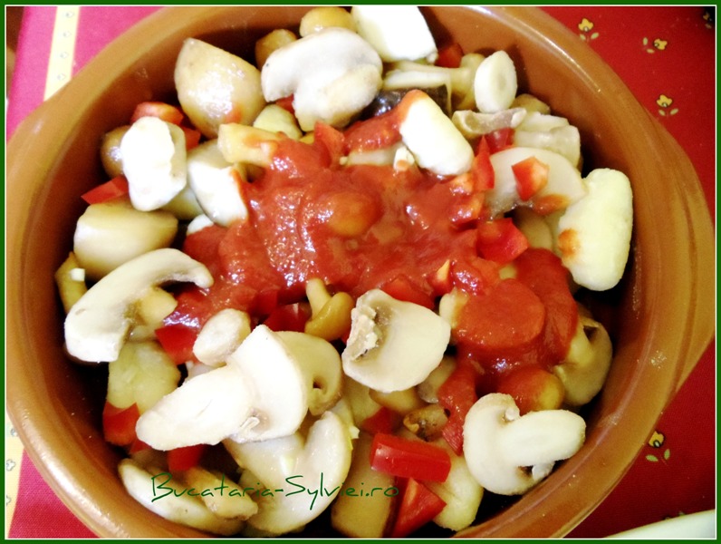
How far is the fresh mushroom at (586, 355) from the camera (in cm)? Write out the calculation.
Edges: (603, 326), (564, 404)
Real size: about 3.1 cm
Apparent size = sqrt((603 - 564)^2 + (404 - 326)^2) = 87 px
Focal length: about 920 px
Depth = focal length * real size / apparent size = 920 * 3.1 / 87 = 32.8 cm
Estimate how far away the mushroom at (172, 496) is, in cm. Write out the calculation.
Edges: (119, 463), (229, 535)
Real size: about 4.7 cm
Apparent size = sqrt((229 - 119)^2 + (535 - 463)^2) = 131 px
Depth = focal length * real size / apparent size = 920 * 4.7 / 131 = 33.0 cm
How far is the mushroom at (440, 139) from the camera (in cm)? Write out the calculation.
Edges: (406, 95), (466, 172)
Real size: about 3.8 cm
Apparent size = sqrt((466 - 406)^2 + (172 - 95)^2) = 98 px
Depth = focal length * real size / apparent size = 920 * 3.8 / 98 = 35.7 cm
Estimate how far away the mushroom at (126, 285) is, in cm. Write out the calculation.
Edges: (66, 352), (189, 256)
Real size: about 5.7 cm
Apparent size = sqrt((189 - 66)^2 + (352 - 256)^2) = 156 px
Depth = focal length * real size / apparent size = 920 * 5.7 / 156 = 33.6 cm
